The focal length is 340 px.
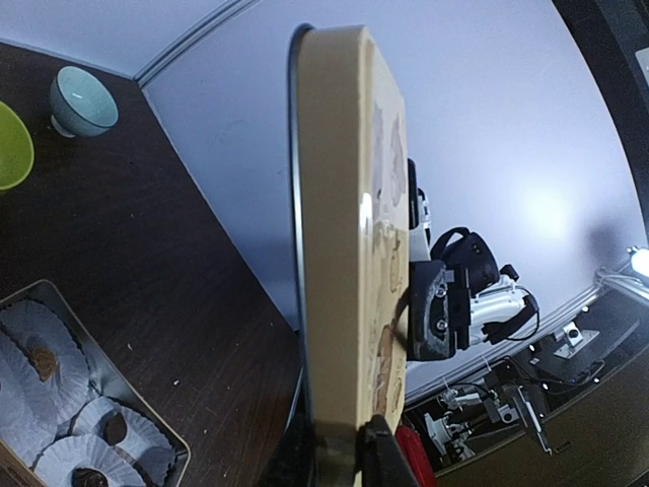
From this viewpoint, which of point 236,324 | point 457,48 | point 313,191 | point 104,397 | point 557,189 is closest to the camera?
point 313,191

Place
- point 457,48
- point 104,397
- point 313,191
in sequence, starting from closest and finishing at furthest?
point 313,191, point 104,397, point 457,48

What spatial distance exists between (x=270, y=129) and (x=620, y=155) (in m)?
0.862

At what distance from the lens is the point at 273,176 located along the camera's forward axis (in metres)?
0.704

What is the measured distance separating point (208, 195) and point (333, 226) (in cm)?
73.0

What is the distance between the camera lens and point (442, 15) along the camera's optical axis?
1.942 feet

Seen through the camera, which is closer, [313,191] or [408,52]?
[313,191]

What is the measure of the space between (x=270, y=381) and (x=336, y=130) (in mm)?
523

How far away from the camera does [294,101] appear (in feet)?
0.191

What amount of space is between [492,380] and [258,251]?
0.670 metres

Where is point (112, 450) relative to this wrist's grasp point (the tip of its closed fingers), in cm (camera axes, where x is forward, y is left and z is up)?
(9.9, 17.0, -9.8)

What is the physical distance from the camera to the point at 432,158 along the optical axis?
67.5 centimetres

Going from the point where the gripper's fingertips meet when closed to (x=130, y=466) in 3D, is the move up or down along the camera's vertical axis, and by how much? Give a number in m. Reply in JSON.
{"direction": "down", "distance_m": 0.112}

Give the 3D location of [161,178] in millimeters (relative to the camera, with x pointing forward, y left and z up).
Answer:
(536, 300, 130)

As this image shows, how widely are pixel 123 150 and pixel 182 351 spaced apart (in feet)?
1.086

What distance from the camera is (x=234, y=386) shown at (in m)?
0.429

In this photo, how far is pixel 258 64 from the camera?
0.645m

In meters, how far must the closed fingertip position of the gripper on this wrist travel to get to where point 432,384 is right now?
0.776

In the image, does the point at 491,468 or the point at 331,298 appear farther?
the point at 491,468

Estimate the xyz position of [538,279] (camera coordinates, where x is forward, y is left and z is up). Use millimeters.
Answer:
(727, -499, -66)

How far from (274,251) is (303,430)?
67.9 cm

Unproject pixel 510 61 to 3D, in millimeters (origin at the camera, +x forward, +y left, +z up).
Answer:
(607, -392, 424)

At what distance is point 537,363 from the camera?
77.2 cm

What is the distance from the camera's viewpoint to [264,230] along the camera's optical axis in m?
0.735

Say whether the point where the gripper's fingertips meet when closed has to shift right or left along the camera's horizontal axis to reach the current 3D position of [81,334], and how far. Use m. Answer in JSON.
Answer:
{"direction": "left", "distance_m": 0.202}

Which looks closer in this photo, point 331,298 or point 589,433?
point 331,298

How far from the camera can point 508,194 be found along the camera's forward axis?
0.682 meters
